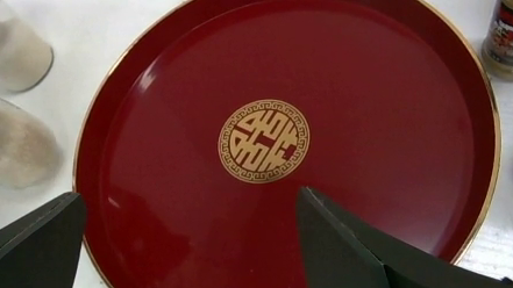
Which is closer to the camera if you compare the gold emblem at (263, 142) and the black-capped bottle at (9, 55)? The gold emblem sits closer.
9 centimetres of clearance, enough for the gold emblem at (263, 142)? Yes.
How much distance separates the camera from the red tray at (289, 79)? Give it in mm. 363 millimetres or so.
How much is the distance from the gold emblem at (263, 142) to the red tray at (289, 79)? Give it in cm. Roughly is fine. I'd say 6 centimetres.
